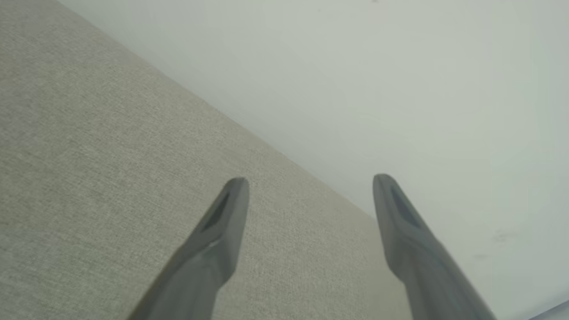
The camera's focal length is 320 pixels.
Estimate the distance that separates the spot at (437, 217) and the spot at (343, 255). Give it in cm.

~49.2 centimetres

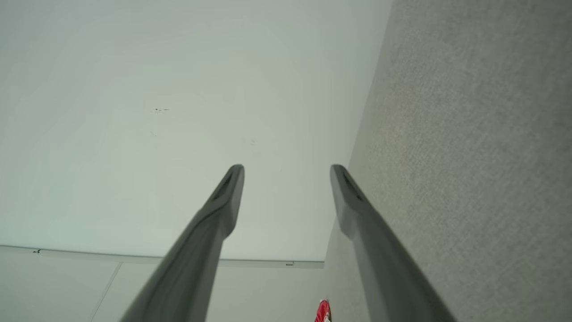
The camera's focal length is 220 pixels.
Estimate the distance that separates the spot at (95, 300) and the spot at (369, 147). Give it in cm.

~112.7 centimetres

